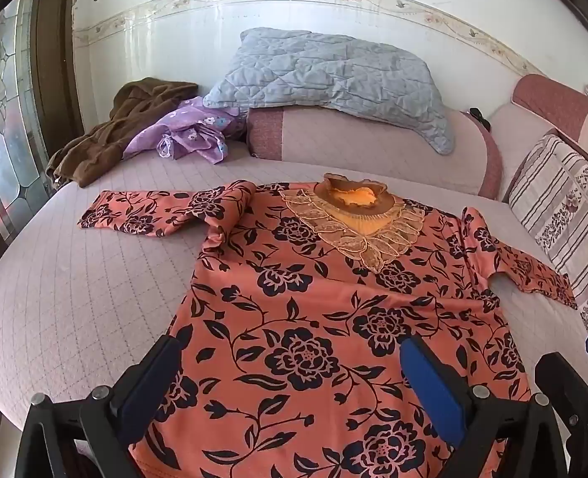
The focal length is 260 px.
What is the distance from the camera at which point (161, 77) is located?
79.7 centimetres

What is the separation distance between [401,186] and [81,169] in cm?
82.2

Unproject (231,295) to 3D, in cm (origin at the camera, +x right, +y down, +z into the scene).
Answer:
(-6.8, 6.1, 27.2)

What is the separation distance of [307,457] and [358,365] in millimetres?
100

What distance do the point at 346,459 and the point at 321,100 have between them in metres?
0.647

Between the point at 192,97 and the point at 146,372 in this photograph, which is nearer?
the point at 146,372

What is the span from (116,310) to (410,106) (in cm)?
71.3

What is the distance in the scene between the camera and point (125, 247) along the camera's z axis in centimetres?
33.2

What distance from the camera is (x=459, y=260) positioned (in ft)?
1.259

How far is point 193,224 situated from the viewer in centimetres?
38.5

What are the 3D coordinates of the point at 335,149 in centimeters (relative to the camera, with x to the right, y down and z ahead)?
(10.5, -22.9, 62.7)

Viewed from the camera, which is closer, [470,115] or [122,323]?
[122,323]

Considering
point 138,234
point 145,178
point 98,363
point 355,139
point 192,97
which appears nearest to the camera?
point 98,363

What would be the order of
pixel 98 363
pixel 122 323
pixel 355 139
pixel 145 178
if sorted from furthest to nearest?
pixel 355 139
pixel 145 178
pixel 122 323
pixel 98 363

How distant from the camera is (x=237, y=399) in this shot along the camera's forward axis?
178 millimetres

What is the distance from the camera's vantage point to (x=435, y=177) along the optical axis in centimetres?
63.4

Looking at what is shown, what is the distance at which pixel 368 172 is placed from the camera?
648 millimetres

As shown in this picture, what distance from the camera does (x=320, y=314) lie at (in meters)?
0.258

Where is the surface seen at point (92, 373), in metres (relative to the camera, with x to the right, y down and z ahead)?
(-0.216, 0.138, 0.183)

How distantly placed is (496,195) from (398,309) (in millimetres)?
734

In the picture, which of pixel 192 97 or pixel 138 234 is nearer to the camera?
pixel 138 234

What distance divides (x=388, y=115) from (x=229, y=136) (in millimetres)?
406

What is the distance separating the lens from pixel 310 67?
52.8cm
